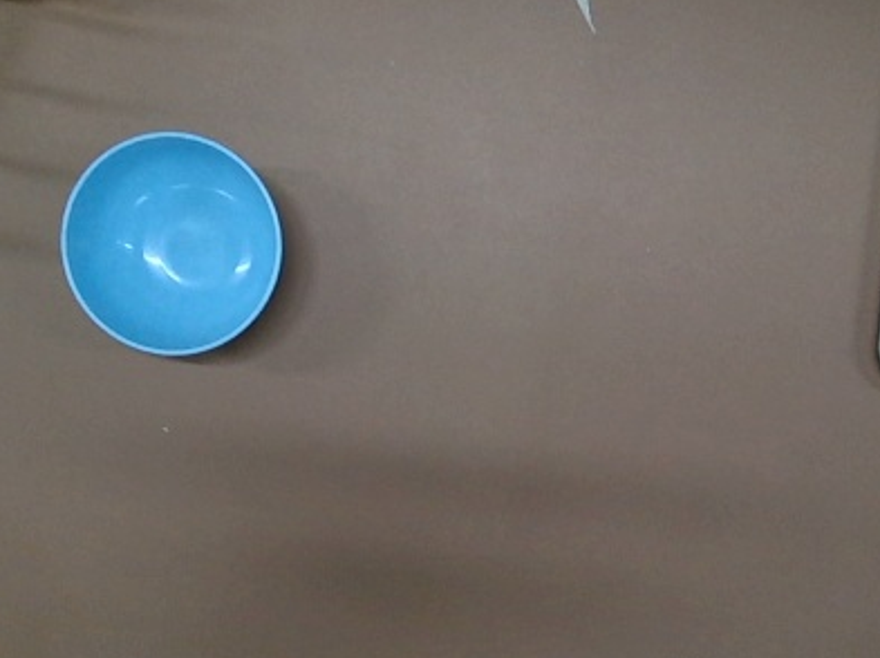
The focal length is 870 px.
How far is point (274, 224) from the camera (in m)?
0.523
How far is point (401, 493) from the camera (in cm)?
58.3
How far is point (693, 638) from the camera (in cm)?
58.8
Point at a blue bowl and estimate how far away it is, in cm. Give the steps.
Pixel: (169, 222)
Edge pixels: (171, 133), (171, 354)
Apparent size = 354 - 133 = 221 px
Actual size: about 13.5 cm
Distance from the camera = focal length * actual size / apparent size = 870 * 13.5 / 221 = 53.1 cm
